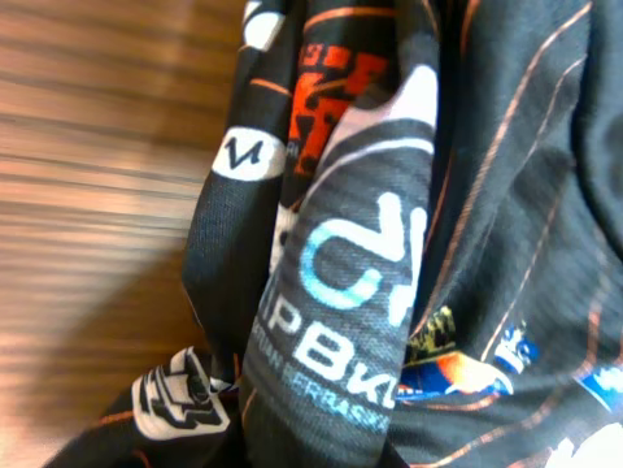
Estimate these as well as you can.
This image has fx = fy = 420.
Query: How far off is the spot at pixel x=18, y=371 from whoever took this picture in centimeters?
Result: 12.3cm
Query: The spot at pixel x=273, y=53 is how far from the spot at pixel x=130, y=24 in centimeters?
Result: 3.1cm
Query: What's the extra depth of the spot at pixel x=121, y=300 beyond the spot at pixel x=273, y=53 in centimeters?
Result: 3.1cm
Query: How far off is the spot at pixel x=101, y=39 from the spot at pixel x=90, y=412 in centimeters?
Result: 11.3cm
